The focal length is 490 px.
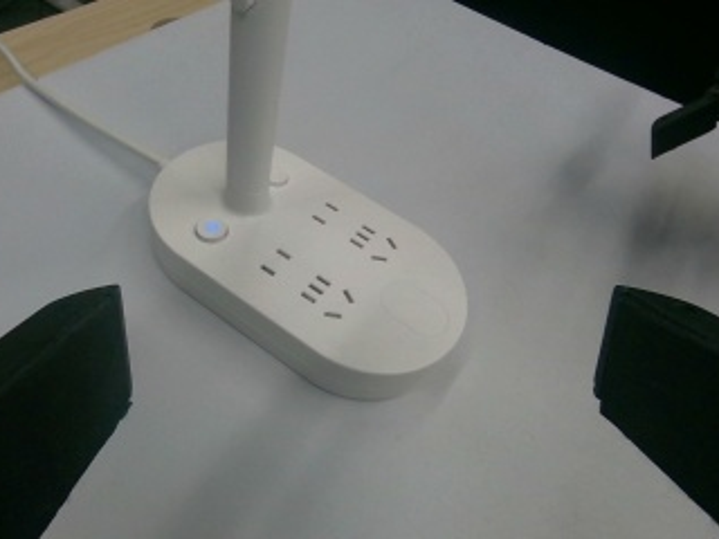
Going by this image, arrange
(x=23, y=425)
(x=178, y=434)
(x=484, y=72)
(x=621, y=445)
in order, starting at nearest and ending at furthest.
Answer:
1. (x=23, y=425)
2. (x=178, y=434)
3. (x=621, y=445)
4. (x=484, y=72)

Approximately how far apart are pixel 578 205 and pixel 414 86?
0.16 m

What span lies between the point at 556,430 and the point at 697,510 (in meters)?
0.07

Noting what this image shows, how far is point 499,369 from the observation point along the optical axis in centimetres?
26.8

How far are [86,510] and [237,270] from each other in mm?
116

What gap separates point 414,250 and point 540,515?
13.7cm

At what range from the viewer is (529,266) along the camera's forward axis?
32.0cm

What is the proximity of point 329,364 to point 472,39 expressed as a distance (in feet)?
1.31

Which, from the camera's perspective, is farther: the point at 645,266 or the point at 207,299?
the point at 645,266

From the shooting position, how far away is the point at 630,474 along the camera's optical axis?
9.81 inches

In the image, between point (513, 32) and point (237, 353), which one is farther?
point (513, 32)

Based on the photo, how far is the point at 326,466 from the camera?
21.6 centimetres

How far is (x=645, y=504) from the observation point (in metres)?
0.24

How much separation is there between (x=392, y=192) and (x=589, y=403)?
171mm

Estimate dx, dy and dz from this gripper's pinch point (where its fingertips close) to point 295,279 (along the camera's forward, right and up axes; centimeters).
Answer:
(12.0, -3.1, 0.3)

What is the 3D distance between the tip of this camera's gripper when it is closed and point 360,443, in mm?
133

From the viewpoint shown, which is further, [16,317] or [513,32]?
[513,32]

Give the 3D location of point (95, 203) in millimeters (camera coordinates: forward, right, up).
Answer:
(270, -153, 38)

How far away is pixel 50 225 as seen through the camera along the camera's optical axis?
0.25m

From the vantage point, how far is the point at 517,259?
0.32 metres

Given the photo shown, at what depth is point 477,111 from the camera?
41.4 centimetres

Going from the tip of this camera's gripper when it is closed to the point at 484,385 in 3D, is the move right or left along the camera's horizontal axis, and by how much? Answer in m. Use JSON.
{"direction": "right", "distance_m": 0.065}

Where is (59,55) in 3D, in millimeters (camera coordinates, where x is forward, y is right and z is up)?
(364, -237, 170)

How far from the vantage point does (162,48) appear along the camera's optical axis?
14.63 inches

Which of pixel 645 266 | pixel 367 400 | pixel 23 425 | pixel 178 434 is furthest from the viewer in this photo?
pixel 645 266

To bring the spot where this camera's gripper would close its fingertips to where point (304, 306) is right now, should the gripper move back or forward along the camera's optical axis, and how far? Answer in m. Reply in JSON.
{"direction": "forward", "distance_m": 0.112}

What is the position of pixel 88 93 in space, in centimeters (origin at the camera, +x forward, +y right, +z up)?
(32.3, -18.9, 12.3)
